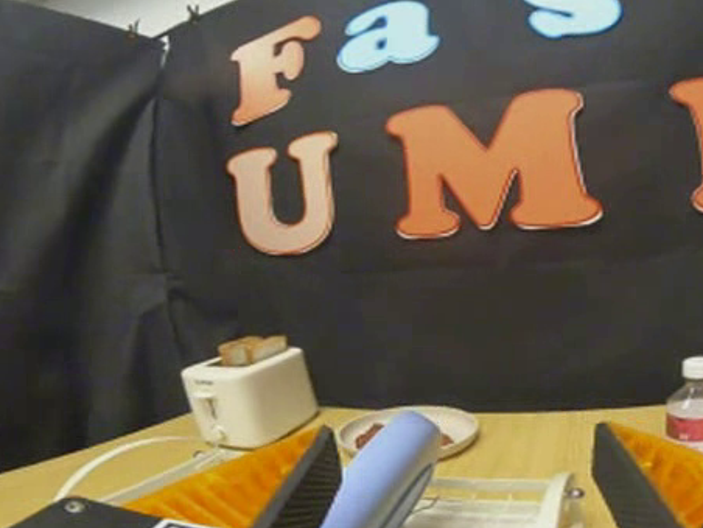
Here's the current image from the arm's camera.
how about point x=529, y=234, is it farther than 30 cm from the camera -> yep
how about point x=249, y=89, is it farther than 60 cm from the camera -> yep
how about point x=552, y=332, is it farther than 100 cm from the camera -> nope
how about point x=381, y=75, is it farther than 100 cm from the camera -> nope
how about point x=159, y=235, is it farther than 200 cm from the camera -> nope
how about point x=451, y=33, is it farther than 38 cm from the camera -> yep
